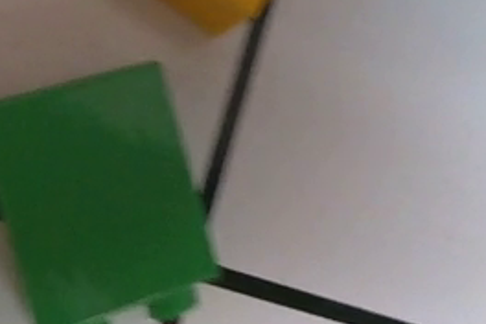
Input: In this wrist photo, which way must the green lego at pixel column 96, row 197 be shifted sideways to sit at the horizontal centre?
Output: right
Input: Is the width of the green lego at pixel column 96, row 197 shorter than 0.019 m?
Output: no
